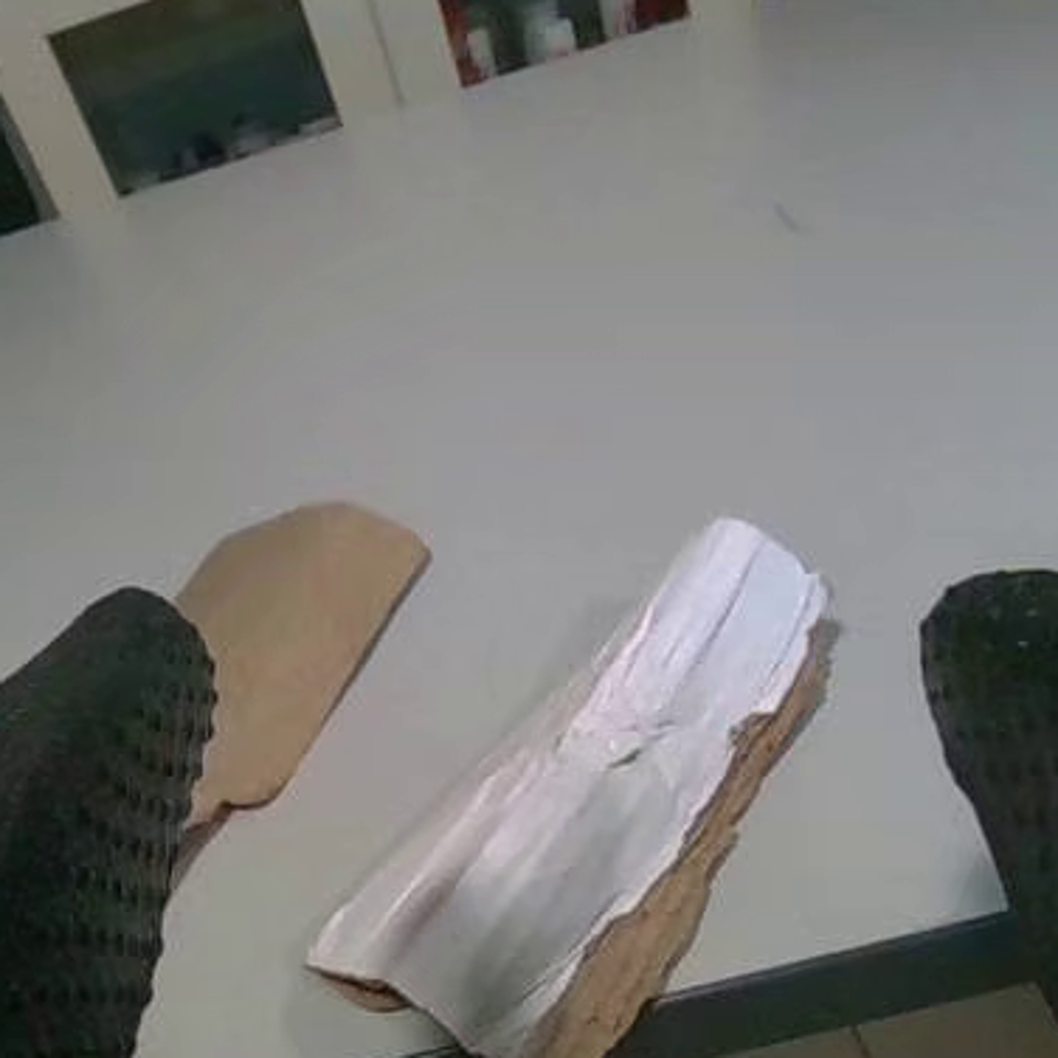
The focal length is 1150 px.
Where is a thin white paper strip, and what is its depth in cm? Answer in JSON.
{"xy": [474, 918], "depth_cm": 15.5}
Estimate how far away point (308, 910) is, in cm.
18.3
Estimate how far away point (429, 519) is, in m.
0.275
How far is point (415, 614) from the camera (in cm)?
24.4
